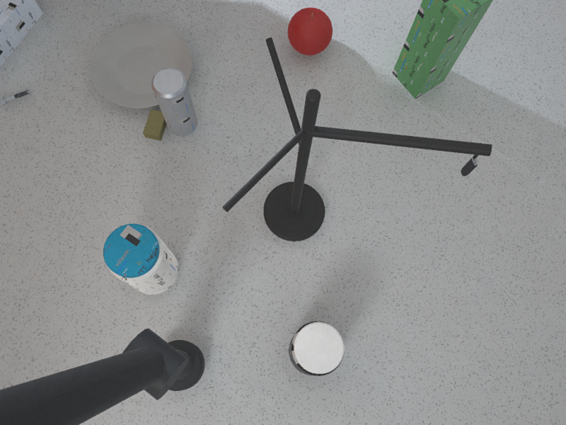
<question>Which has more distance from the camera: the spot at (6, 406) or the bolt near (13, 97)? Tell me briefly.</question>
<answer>The bolt near (13, 97) is further.</answer>
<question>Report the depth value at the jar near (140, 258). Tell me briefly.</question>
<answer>64.1 centimeters.</answer>
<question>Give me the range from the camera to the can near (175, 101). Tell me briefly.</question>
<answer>Maybe 74.8 centimeters.</answer>
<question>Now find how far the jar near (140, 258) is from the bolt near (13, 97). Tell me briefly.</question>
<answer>Approximately 45.2 centimeters.</answer>
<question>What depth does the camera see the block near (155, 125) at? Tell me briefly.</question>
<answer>Roughly 84.3 centimeters.</answer>
